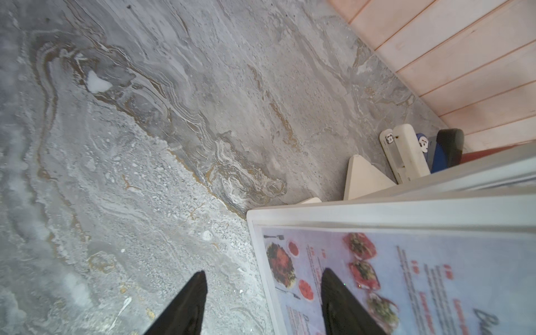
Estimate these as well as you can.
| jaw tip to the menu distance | 8.9 cm |
